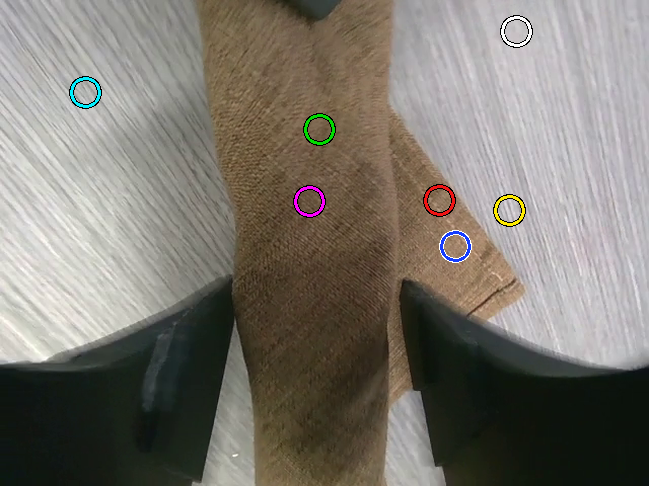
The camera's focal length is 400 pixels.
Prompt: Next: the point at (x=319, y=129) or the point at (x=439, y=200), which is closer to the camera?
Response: point at (x=319, y=129)

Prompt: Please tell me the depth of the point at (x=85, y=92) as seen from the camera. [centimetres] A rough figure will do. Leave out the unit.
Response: 12

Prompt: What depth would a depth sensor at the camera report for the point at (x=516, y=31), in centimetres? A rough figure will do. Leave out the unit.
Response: 15

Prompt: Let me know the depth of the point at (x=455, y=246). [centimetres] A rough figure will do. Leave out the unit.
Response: 18

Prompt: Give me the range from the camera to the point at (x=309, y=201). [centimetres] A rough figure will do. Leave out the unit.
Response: 11

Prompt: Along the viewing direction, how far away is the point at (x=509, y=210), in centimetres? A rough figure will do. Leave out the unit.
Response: 18

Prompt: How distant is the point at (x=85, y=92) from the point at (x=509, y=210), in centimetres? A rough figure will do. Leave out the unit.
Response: 17

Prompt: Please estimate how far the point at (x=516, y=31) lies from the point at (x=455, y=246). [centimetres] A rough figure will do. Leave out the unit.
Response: 9

